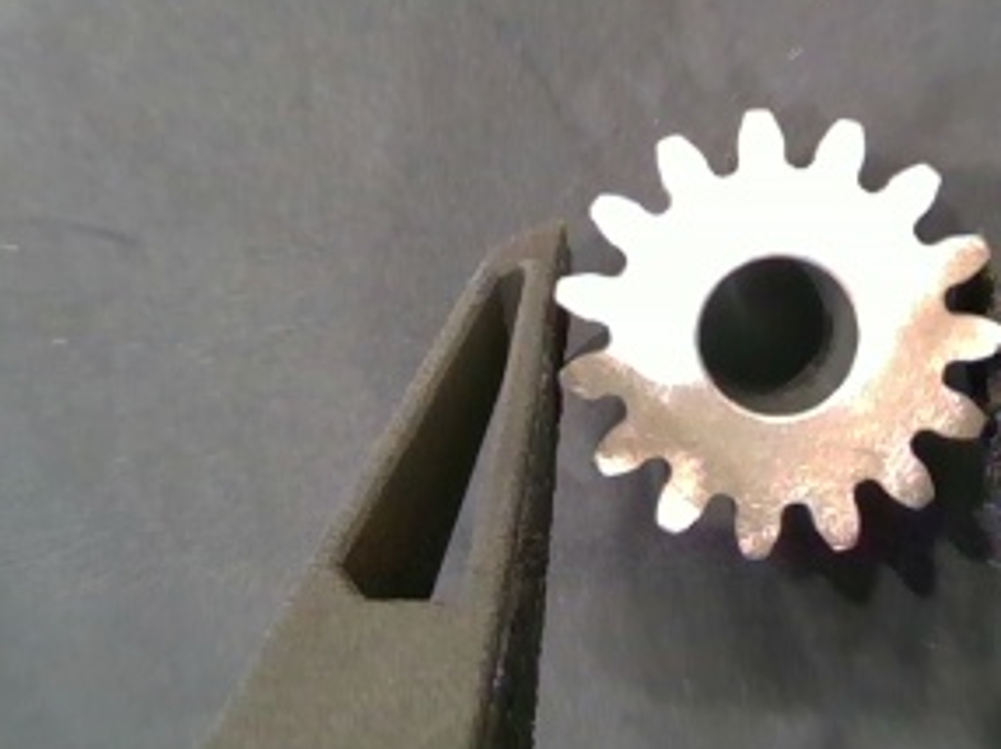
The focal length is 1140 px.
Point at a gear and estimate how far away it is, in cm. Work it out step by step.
Location: (803, 418)
Endpoints: (755, 113), (800, 503)
Size in the image = √((800 - 755)² + (503 - 113)²) = 393 px
Physical size ≈ 3.9 cm
Distance from the camera = focal length × physical size / size in the image = 1140 × 3.9 / 393 = 11.3 cm
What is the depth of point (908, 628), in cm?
14.2
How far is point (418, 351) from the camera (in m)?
0.15
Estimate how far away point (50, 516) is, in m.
0.15
